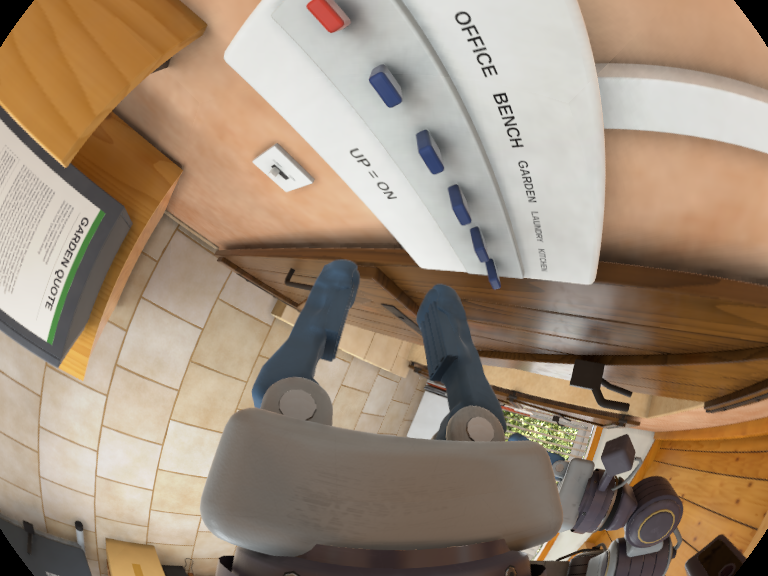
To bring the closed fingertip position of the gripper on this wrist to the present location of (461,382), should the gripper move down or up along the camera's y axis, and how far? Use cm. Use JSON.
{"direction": "down", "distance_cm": 2.9}

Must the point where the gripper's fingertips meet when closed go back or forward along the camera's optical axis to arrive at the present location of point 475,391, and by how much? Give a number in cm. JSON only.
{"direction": "back", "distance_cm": 4.3}

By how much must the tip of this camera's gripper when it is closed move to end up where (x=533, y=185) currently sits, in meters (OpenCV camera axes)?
(0.089, -0.065, 0.019)

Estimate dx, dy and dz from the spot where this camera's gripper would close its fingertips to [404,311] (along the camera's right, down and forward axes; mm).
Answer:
(38, 44, 421)

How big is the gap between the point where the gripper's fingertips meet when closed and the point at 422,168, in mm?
91

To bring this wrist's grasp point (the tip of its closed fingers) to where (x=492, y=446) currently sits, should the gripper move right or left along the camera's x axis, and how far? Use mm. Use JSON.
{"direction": "right", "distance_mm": 21}

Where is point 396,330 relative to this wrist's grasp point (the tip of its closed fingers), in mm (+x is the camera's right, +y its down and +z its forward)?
(40, 141, 793)

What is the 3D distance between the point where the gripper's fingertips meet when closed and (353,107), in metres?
0.110

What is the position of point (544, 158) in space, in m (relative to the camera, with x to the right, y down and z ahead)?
(0.088, -0.071, 0.120)

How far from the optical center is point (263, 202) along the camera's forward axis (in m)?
0.524

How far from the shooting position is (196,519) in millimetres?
1077

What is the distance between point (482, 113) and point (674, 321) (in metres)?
0.345

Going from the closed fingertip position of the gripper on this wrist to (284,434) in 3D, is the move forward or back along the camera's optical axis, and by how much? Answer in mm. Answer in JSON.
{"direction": "back", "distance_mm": 83}

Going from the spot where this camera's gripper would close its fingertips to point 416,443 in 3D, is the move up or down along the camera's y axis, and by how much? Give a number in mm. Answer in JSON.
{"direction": "down", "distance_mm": 27}

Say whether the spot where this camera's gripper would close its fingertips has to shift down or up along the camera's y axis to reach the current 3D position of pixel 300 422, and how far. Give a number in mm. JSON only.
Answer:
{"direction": "down", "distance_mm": 22}

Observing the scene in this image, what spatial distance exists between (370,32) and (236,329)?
158.3 cm

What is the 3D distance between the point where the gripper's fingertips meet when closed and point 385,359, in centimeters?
219.5

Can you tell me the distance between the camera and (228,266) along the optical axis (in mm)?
1045

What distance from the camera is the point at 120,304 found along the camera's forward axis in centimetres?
87.0

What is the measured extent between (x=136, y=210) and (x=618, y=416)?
2788 mm
